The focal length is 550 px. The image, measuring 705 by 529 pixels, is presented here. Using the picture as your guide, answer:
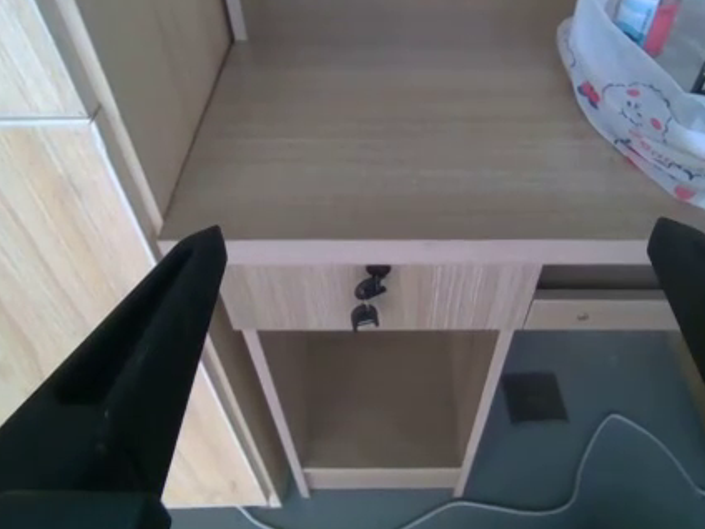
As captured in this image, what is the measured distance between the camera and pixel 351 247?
442mm

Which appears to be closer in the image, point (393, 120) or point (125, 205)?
point (125, 205)

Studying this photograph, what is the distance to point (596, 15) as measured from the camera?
1.636 ft

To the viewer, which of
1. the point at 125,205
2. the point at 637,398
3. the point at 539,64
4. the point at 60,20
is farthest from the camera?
the point at 637,398

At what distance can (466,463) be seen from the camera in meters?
0.848

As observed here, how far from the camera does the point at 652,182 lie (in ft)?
1.563

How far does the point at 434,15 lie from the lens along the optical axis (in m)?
0.676

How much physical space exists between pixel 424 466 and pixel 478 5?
69.8 centimetres

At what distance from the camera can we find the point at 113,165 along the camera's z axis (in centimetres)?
39.3

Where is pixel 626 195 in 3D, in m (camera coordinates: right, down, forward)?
(0.240, -0.060, 0.467)

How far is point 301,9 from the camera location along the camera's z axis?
2.272 feet

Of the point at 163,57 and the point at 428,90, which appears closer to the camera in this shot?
the point at 163,57

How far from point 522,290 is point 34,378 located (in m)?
0.521

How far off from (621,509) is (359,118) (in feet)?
2.831

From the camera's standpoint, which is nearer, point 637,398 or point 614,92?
point 614,92

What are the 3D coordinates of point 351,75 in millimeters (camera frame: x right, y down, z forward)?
(0, -204, 595)

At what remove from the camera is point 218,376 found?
0.625 m

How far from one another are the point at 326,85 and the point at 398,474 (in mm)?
651

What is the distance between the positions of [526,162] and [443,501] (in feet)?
2.323

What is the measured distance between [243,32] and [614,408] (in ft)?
3.142

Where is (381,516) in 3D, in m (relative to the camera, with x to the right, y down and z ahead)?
(0.052, 0.448, 0.965)

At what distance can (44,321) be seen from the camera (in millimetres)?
529

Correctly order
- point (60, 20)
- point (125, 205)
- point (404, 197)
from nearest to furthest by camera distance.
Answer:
point (60, 20) → point (125, 205) → point (404, 197)
